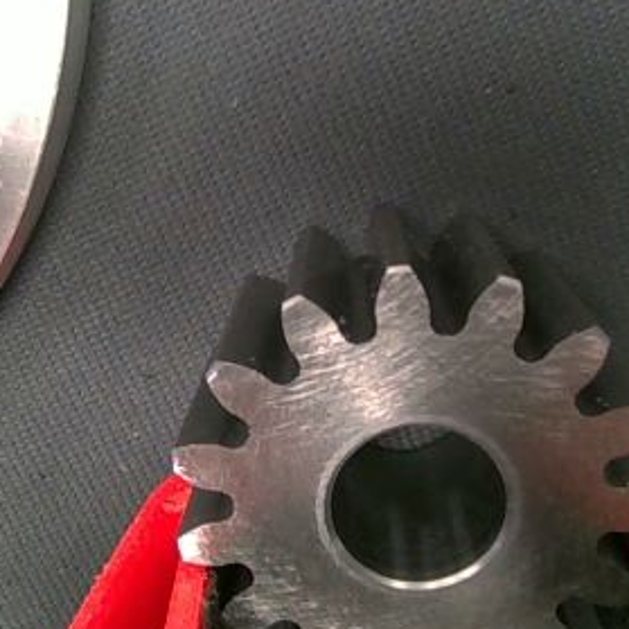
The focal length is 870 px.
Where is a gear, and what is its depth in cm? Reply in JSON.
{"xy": [413, 481], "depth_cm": 8.6}
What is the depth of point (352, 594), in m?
0.075
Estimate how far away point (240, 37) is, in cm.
8.6
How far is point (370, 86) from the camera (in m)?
0.087
